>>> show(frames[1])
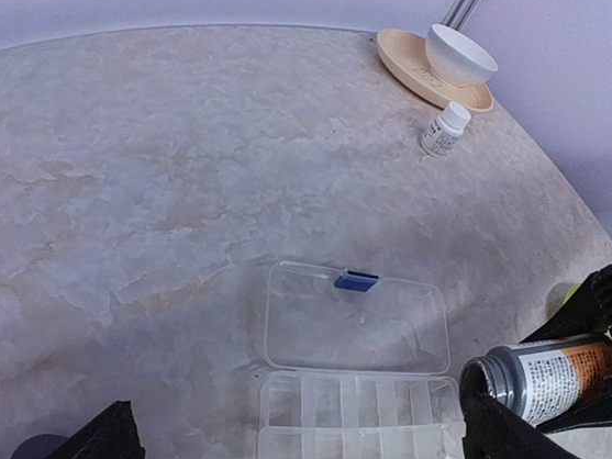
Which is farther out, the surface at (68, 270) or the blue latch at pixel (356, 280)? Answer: Of the surface at (68, 270) and the blue latch at pixel (356, 280), the one sitting further away is the blue latch at pixel (356, 280).
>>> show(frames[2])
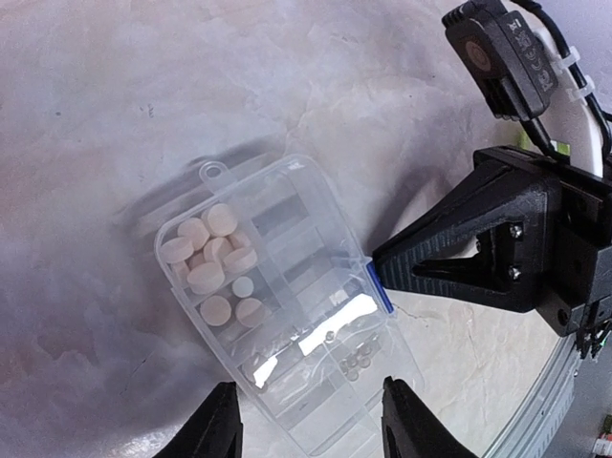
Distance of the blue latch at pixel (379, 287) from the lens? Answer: The distance between the camera and the blue latch at pixel (379, 287) comes out to 0.153 metres.
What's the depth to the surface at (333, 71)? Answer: The surface at (333, 71) lies at roughly 0.155 metres from the camera.
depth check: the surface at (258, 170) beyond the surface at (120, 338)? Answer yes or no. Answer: yes
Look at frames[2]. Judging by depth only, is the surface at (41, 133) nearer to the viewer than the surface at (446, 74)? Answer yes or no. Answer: yes
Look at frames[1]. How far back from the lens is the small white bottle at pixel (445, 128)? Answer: Relative to the camera, the small white bottle at pixel (445, 128) sits at a depth of 0.379 metres.
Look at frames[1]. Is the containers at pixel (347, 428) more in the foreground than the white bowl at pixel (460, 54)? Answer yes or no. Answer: yes
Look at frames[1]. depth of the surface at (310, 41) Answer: The camera is separated from the surface at (310, 41) by 0.481 metres.
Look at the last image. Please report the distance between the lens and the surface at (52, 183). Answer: The surface at (52, 183) has a depth from the camera of 0.096 metres.
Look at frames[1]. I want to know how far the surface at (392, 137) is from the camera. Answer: The camera sees the surface at (392, 137) at a depth of 0.404 metres.
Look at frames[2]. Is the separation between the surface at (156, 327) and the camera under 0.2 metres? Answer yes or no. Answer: yes
